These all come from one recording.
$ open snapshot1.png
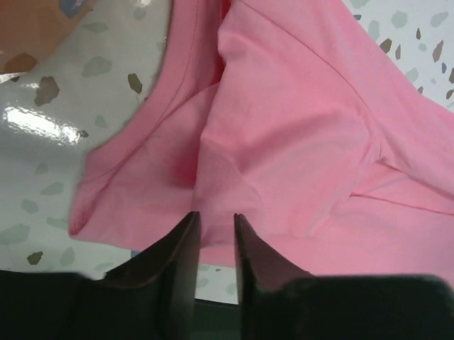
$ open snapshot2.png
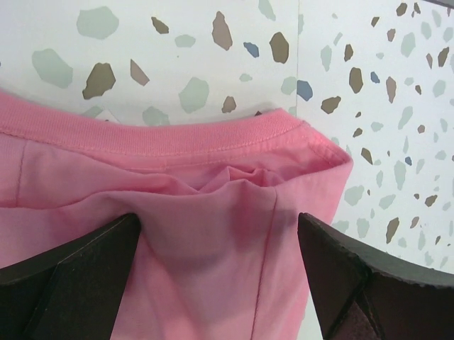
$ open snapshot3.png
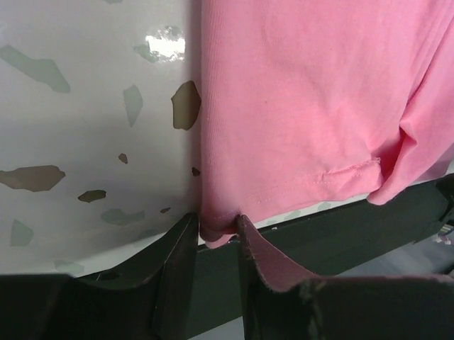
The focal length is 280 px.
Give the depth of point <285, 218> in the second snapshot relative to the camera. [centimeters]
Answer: The distance from the camera to point <285, 218> in the second snapshot is 16.3 cm.
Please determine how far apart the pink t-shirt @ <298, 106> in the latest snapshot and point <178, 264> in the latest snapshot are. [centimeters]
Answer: In the real scene, the pink t-shirt @ <298, 106> in the latest snapshot and point <178, 264> in the latest snapshot are separated by 8.7 cm, point to point.
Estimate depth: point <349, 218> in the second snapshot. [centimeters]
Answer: The camera sees point <349, 218> in the second snapshot at a depth of 22.3 cm.
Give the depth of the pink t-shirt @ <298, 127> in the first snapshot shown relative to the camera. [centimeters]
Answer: The distance from the camera to the pink t-shirt @ <298, 127> in the first snapshot shown comes out to 22.4 cm.
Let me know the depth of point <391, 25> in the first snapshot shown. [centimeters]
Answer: Point <391, 25> in the first snapshot shown lies at roughly 25.3 cm from the camera.
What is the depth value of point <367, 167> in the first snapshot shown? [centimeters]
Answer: Point <367, 167> in the first snapshot shown lies at roughly 27.9 cm from the camera.
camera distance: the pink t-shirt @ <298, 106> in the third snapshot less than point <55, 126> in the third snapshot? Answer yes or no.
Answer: No
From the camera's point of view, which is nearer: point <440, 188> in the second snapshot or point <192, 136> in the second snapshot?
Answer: Between point <440, 188> in the second snapshot and point <192, 136> in the second snapshot, the one closer to the camera is point <192, 136> in the second snapshot.
